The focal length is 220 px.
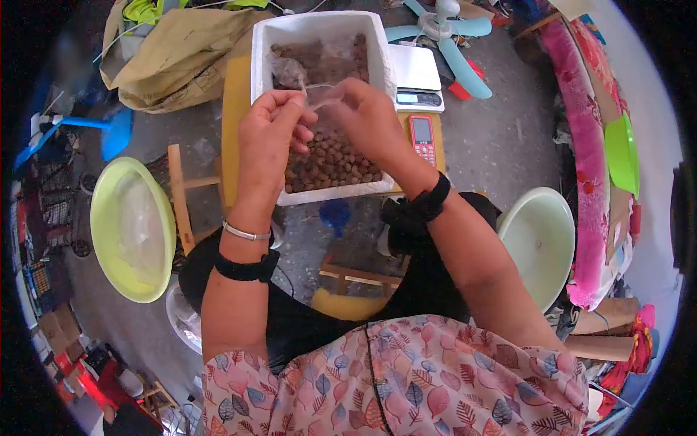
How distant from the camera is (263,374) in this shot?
214 millimetres

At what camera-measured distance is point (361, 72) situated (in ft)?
1.16

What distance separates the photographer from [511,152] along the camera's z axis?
0.86m

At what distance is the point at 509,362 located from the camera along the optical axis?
0.500 ft

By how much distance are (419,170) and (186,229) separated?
500 millimetres

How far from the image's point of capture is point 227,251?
0.23 meters

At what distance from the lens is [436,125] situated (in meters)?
0.47

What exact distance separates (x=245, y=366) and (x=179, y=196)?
1.327 ft

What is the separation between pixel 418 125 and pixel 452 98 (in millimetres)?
513

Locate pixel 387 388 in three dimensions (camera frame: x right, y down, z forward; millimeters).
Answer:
(40, 181, 183)

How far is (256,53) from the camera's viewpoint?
0.820 feet

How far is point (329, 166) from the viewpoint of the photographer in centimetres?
41.3

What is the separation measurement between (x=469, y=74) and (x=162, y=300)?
1462 mm

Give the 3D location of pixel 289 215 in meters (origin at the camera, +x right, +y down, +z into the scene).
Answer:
(-0.212, -0.011, 0.766)

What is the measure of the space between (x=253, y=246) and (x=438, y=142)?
443 millimetres

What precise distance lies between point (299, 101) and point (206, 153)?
26.38 inches

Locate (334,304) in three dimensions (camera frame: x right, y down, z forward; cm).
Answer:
(-3.6, 19.3, 47.4)

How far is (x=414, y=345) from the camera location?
0.26 meters
